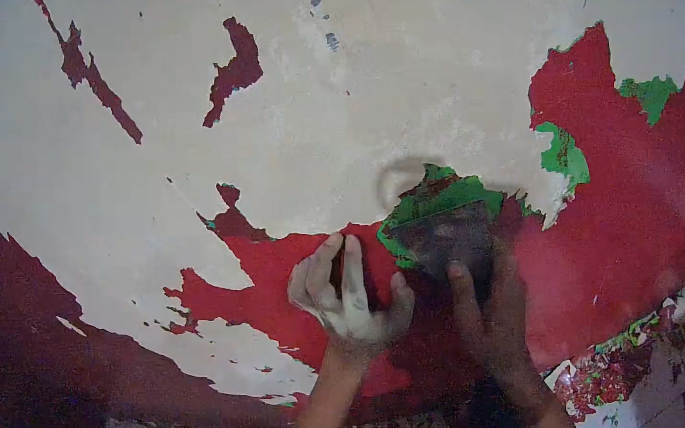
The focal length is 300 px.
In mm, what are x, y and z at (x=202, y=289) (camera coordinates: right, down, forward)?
(-140, 73, 265)

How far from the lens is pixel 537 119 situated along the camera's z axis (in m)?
0.167

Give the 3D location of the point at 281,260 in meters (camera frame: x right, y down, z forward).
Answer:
(-0.052, 0.039, 0.246)

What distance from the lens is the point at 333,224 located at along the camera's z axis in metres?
0.225

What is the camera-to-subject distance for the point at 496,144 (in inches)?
7.22

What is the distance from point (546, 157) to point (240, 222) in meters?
0.241

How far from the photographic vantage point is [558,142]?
0.178 m

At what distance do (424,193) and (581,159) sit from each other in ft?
0.484

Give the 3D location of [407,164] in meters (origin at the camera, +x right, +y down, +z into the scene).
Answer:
(0.043, -0.033, 0.194)

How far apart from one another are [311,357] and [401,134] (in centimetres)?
31.8

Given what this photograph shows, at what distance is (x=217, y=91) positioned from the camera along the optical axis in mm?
151

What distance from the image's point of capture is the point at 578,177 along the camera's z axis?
19.8 cm

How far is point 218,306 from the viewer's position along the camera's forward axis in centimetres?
28.7

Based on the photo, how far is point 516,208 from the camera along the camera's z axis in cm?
21.9

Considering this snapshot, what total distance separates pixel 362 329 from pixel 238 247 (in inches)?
4.85

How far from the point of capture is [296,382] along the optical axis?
446mm
